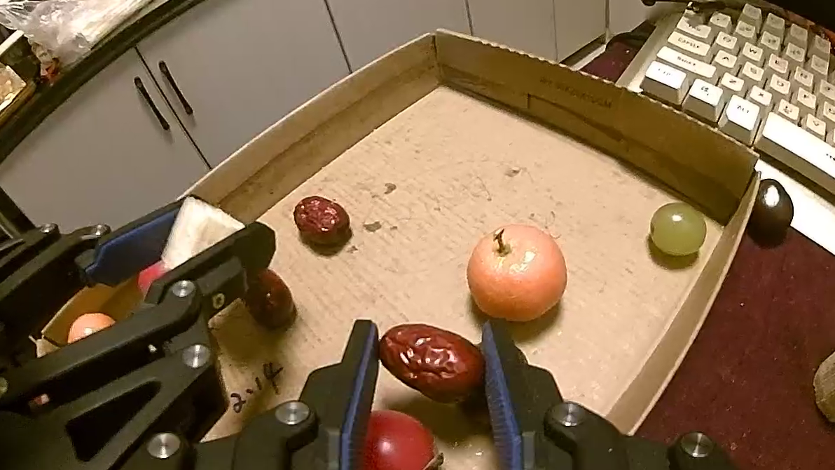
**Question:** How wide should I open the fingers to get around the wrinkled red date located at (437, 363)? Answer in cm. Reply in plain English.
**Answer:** roughly 1.8 centimetres

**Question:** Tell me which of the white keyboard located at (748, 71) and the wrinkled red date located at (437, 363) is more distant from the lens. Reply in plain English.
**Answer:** The white keyboard, I'd say.

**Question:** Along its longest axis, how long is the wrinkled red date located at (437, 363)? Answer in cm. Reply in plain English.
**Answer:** It measures roughly 2.9 centimetres.

